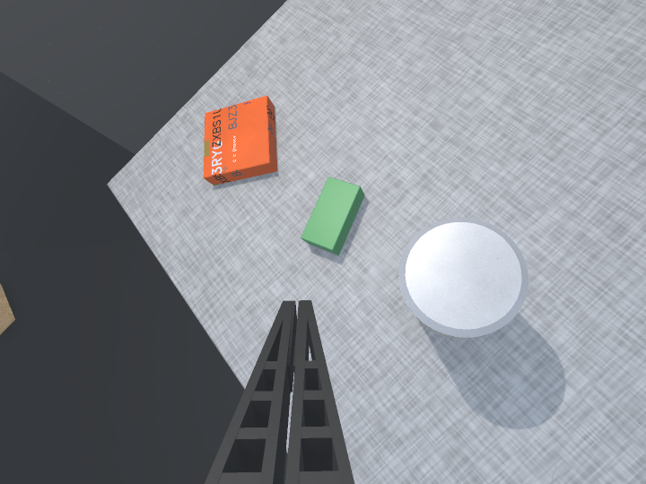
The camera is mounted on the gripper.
Operator: How far is it from the can @ (x=463, y=278) over to pixel (x=269, y=110)? Measure in m.
Robot: 0.293 m
Operator: What's the depth to the block @ (x=333, y=215)? Measure in m.
Robot: 0.325 m
Operator: In terms of depth, which comes first from the camera: the can @ (x=463, y=278) or the box @ (x=240, y=142)?
Robot: The can
Operator: What distance separates pixel (x=269, y=110) from the camera? Measure in m.
Robot: 0.388 m
Operator: how far away is pixel (x=497, y=203) from the camera in this shot
Measure in m.
Robot: 0.308 m
Operator: depth from camera for pixel (x=122, y=476)
Measure in m.
Robot: 1.166 m
Operator: what depth is pixel (x=55, y=63) at
Measure in m.
Robot: 0.535 m
Operator: Pixel (x=106, y=75) to the box @ (x=240, y=142), how far? Measure in m.
Robot: 0.388 m
